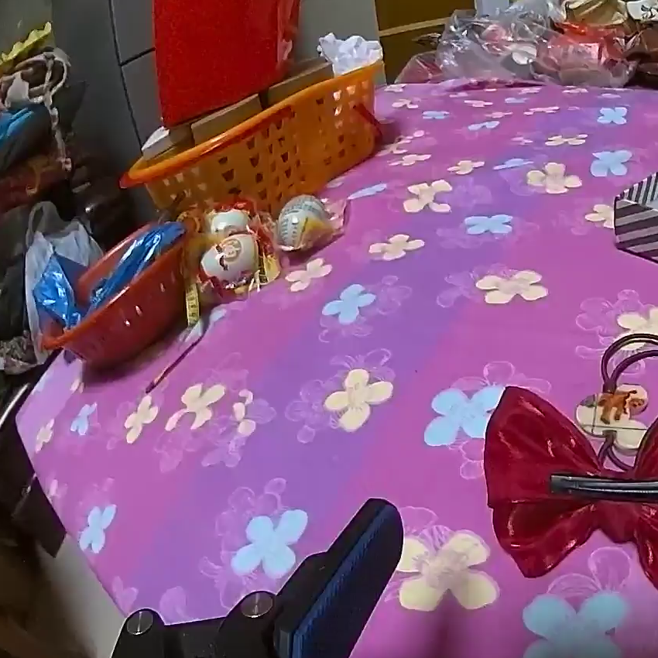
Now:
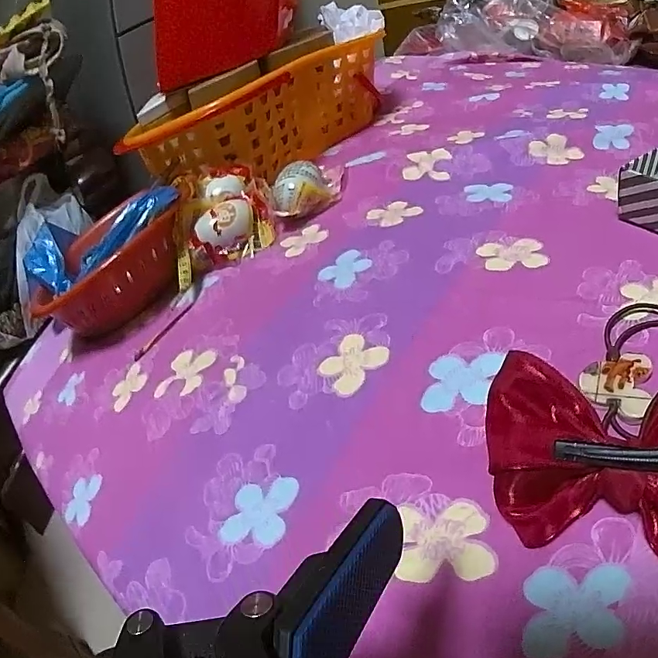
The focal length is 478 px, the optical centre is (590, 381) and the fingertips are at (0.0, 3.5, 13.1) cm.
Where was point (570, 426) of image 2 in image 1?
[566, 460]
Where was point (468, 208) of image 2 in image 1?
[469, 240]
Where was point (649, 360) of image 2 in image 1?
[644, 391]
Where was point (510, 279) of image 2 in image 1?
[510, 312]
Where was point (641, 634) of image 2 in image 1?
out of view
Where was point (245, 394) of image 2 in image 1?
[255, 428]
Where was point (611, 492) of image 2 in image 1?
[607, 523]
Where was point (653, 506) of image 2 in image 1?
[648, 536]
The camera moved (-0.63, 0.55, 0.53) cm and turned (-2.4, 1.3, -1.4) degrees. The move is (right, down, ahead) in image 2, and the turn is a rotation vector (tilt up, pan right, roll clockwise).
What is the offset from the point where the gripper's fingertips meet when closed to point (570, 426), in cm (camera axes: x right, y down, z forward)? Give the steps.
Match in image 1: (566, 460)
Lens distortion: small
Without the rotation = (566, 460) rotated by (2.4, -1.3, 1.4) degrees = (554, 439)
Disparity in x = 554 - 570 = -16 px
Pixels from centre = 554 - 590 = -36 px
Depth = (focal length * move right - pixels from centre * move ahead) / disparity = (478 * (-0.63) - (-36) * 0.53) / (-16) = (-301.14 - (-19.08)) / (-16) = -282.06 / (-16) = 17.6 cm
Right of the camera = (x - centre x) * depth / focal length = (570 - 590) * 17.6 / 478 = -0.7 cm
Down from the camera = (y - centre y) * depth / focal length = (426 - 381) * 17.6 / 478 = 1.7 cm
Offset = (right, down, depth) - fingertips = (-0.7, 1.7, 17.6) - (0.0, 3.5, 13.1) = (-0.7, -1.8, 4.5) cm
Between the fingers? no
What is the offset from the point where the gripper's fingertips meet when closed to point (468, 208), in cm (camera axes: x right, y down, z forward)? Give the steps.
Match in image 1: (469, 240)
Lens distortion: too large to triangulate
Estimated depth: about 32.1 cm
Right of the camera: about -8.8 cm
Down from the camera: about -12.4 cm
Offset = (right, down, depth) - fingertips = (-8.8, -12.4, 32.1) - (0.0, 3.5, 13.1) = (-8.8, -15.9, 19.0) cm
Between the fingers? no
